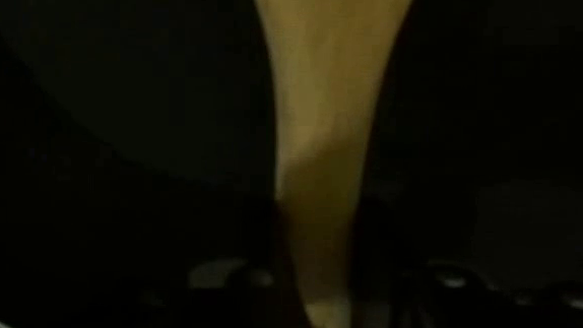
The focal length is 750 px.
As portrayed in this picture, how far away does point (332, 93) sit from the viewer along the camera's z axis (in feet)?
0.493

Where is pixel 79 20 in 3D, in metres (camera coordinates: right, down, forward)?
(-0.054, -0.037, 0.185)

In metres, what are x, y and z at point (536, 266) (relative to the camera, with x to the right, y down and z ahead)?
(0.066, 0.028, 0.216)

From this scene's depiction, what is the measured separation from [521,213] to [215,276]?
87mm

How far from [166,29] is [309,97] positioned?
57 mm

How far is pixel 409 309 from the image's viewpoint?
0.135 meters

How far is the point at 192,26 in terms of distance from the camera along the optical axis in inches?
7.50

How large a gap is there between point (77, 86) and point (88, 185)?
0.027m

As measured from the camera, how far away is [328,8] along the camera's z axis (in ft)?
0.472

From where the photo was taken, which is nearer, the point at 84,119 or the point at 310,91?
the point at 310,91

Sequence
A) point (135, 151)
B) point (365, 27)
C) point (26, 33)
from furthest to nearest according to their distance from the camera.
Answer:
point (135, 151), point (26, 33), point (365, 27)

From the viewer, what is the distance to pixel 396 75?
207 mm

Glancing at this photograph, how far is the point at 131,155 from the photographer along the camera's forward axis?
20.6 cm

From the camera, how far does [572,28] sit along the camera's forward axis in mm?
206

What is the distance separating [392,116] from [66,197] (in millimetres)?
92

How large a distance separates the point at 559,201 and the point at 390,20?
9.8cm

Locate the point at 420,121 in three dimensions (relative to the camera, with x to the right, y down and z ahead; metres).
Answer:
(0.035, -0.012, 0.216)

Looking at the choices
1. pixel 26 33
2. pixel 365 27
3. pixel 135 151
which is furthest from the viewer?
pixel 135 151

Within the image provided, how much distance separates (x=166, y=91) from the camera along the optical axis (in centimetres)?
19.8

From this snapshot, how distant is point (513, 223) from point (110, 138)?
11.5cm

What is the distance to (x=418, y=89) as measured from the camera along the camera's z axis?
0.690 feet

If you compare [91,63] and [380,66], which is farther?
[91,63]

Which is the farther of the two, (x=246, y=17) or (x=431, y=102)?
(x=431, y=102)
